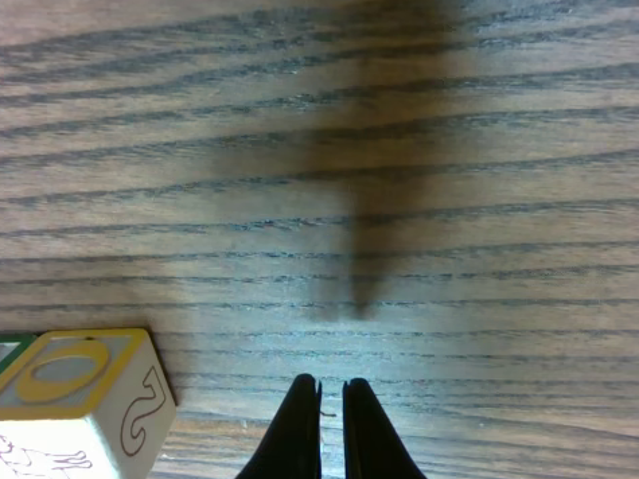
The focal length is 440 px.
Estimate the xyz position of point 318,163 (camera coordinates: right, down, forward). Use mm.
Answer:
(0, -16, 91)

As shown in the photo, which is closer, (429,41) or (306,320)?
(429,41)

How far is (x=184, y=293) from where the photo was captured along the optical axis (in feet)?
0.362

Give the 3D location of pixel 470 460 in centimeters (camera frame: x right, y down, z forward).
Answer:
(4.5, 6.6, 12.8)

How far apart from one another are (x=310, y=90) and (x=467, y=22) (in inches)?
1.23

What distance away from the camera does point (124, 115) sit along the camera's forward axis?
3.60 inches

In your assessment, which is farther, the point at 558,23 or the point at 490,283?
the point at 490,283

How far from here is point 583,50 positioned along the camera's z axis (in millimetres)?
76

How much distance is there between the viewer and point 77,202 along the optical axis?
10.2 cm

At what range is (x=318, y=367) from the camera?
117 millimetres

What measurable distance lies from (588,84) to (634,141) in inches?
0.62

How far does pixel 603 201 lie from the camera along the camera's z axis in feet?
0.289

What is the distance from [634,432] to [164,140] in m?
0.143

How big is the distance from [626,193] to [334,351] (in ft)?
0.251

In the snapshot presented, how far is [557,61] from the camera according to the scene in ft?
0.254

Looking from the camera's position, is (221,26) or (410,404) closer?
(221,26)

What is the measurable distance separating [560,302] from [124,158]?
0.104 m

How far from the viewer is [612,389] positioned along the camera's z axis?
0.361 ft

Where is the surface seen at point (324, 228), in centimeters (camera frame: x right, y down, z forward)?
(0.1, -0.3, 9.8)

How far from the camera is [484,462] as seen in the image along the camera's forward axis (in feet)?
0.416

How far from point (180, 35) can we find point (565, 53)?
7.1cm
